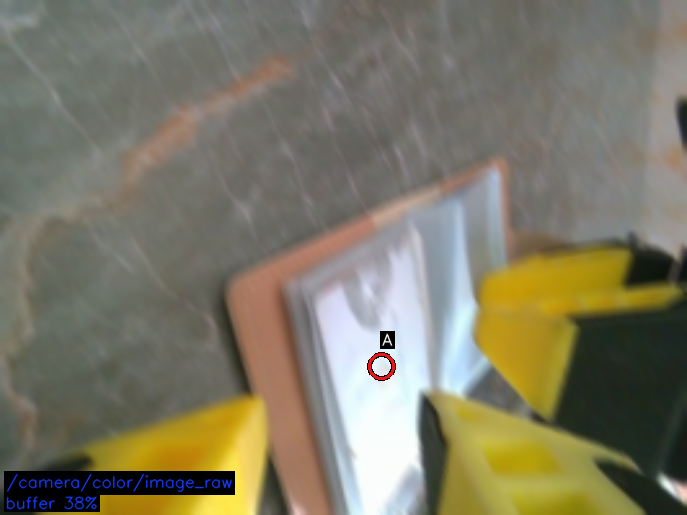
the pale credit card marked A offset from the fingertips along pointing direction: 4cm
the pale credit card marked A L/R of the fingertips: right
